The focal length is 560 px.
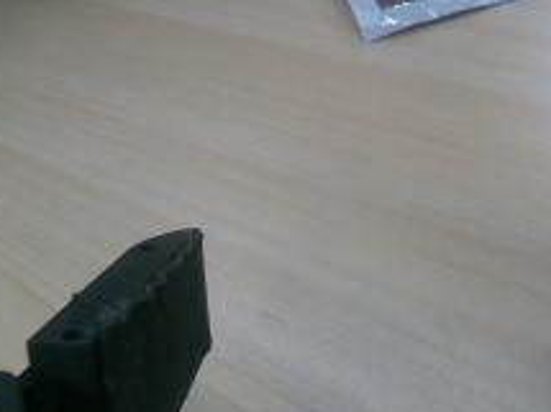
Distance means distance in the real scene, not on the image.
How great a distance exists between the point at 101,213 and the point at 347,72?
88mm

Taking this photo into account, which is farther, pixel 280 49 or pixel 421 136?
pixel 280 49

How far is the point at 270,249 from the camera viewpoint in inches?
5.71

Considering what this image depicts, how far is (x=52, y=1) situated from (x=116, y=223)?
149mm

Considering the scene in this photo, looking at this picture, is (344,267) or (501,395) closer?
(501,395)

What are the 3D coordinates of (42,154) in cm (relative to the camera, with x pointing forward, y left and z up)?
(19.2, 7.4, 1.6)

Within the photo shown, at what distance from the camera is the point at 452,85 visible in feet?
0.555

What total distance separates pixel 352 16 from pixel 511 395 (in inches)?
5.87

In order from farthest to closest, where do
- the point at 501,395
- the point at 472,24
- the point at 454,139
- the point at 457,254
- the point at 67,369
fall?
the point at 472,24 → the point at 454,139 → the point at 457,254 → the point at 501,395 → the point at 67,369

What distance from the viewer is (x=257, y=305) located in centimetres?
13.5

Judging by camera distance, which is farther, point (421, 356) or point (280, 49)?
point (280, 49)

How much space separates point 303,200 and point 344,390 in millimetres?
55

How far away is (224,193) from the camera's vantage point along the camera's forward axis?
0.531ft

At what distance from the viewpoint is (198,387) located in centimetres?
12.5

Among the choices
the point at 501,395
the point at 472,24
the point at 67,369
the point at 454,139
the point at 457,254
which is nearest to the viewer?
the point at 67,369

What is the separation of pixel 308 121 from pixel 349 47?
1.53 inches

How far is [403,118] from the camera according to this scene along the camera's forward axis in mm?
165

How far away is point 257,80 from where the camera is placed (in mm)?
193

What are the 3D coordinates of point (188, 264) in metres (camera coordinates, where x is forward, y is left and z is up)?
(0.088, 0.013, -0.009)

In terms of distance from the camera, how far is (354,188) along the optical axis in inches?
5.97

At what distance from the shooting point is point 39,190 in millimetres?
181

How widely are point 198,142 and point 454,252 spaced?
0.288 ft

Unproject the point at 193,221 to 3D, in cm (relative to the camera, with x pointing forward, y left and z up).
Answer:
(15.8, 2.2, -0.4)
